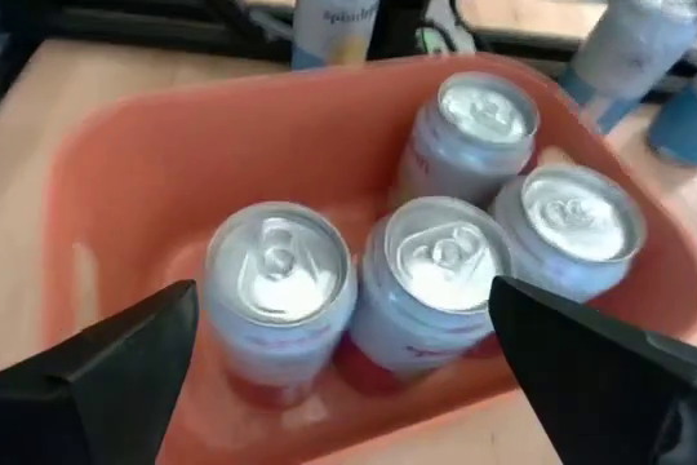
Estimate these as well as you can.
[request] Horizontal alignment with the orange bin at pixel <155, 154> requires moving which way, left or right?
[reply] Left!
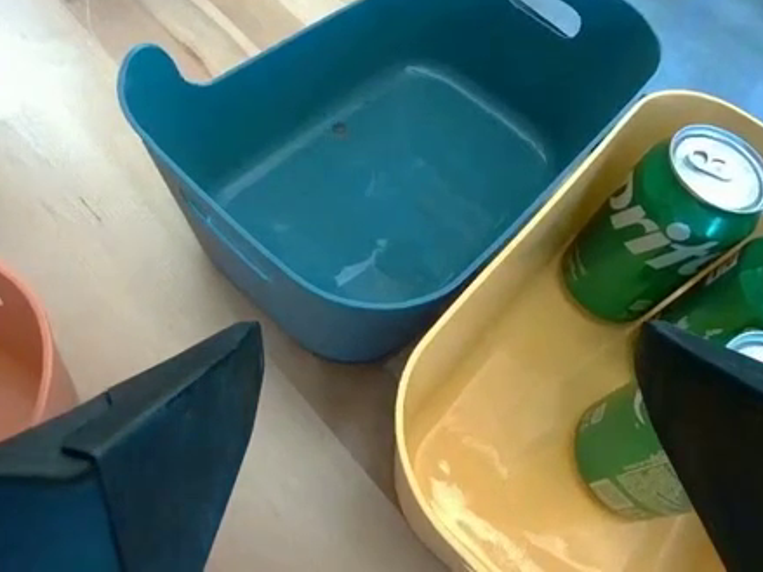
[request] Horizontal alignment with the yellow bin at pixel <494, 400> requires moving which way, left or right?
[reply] Right!
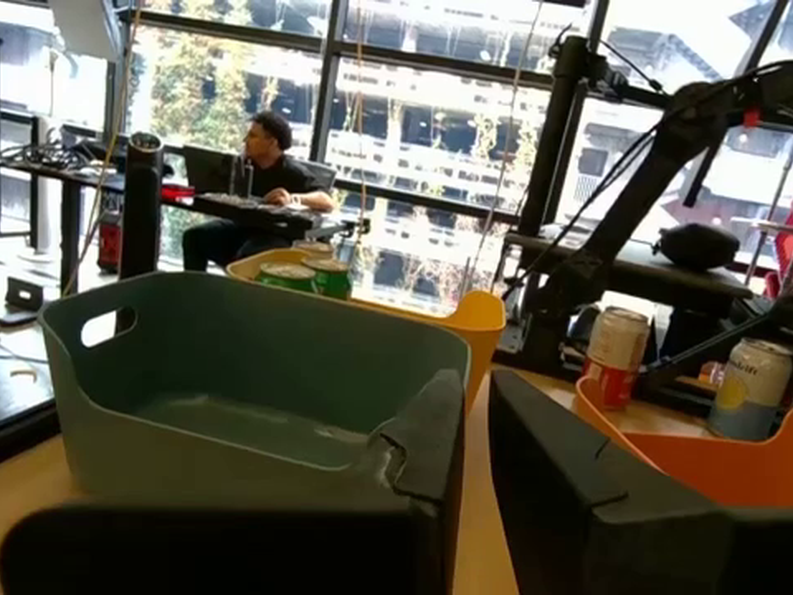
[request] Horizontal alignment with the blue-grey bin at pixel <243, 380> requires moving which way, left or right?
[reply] Left!
